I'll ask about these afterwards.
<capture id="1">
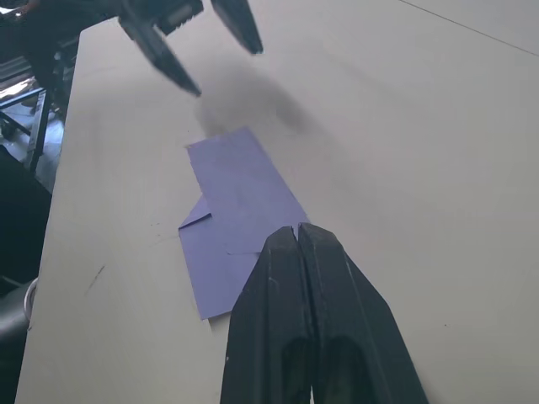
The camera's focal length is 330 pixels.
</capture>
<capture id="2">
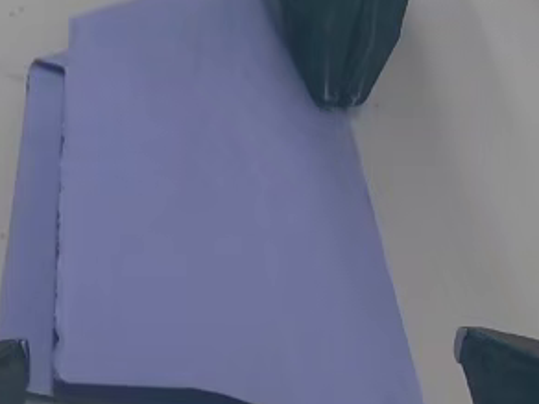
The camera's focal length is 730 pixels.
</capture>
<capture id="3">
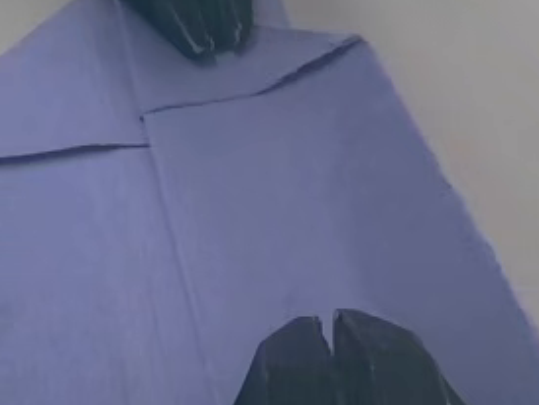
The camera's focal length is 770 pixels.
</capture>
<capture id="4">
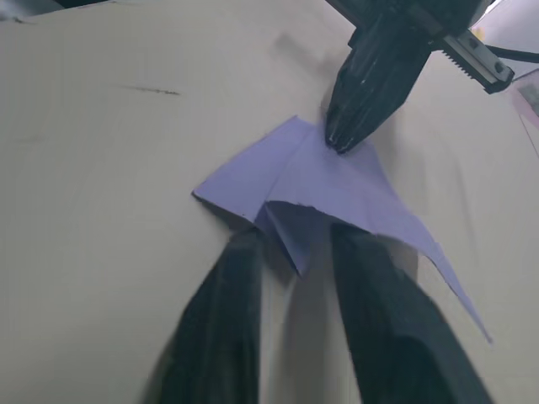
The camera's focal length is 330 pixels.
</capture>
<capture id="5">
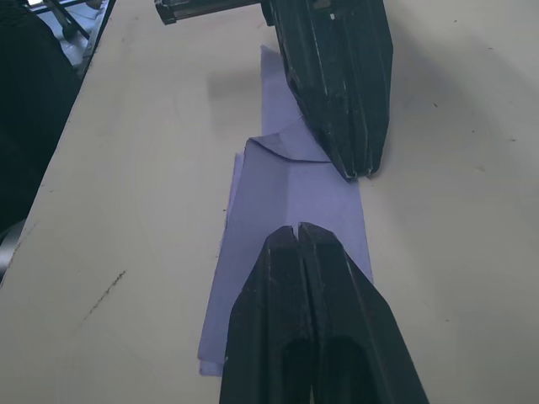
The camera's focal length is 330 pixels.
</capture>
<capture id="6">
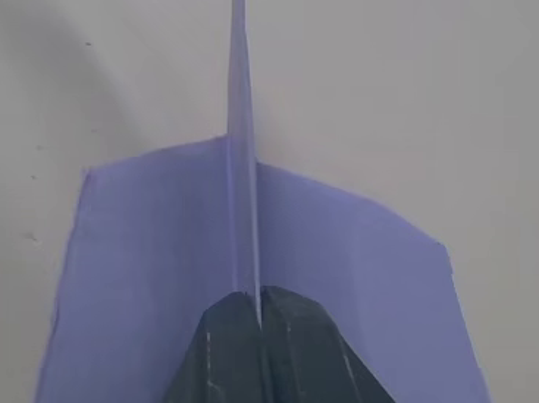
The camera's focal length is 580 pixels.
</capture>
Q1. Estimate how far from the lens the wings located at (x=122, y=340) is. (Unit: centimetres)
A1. 10.0 cm

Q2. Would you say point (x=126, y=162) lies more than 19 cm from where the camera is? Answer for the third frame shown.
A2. Nope

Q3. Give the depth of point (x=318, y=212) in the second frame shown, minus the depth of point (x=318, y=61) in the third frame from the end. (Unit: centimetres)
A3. -6.1 cm

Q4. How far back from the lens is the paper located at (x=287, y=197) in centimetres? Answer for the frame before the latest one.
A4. 11.2 cm

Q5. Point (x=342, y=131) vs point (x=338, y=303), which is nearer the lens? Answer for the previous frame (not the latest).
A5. Point (x=338, y=303)

